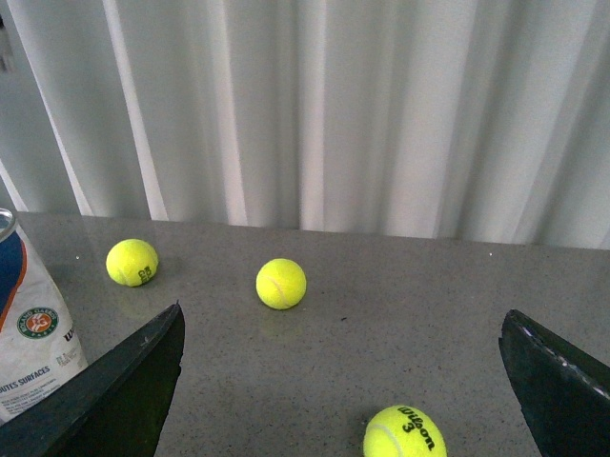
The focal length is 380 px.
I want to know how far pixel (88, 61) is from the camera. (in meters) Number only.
0.609

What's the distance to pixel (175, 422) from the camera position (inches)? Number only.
14.8

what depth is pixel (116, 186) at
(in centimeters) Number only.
73.8

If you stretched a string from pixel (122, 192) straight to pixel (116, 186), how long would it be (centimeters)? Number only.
1.8

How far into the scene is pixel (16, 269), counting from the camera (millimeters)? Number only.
268

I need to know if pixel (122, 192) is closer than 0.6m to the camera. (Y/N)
N.

